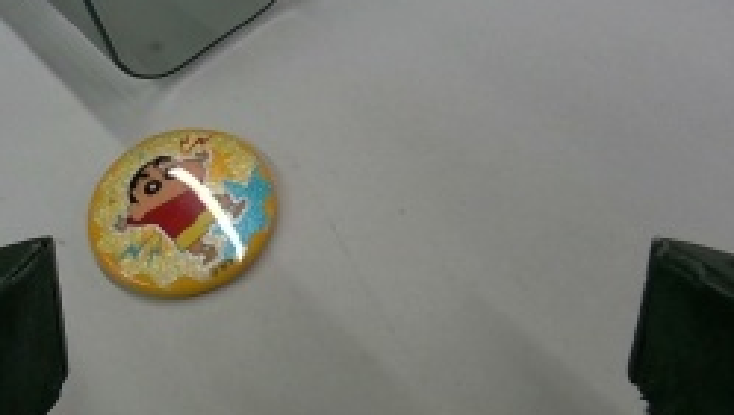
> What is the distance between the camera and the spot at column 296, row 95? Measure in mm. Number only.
165
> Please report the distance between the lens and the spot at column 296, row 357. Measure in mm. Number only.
127
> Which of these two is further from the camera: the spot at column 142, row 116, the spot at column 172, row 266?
spot at column 142, row 116
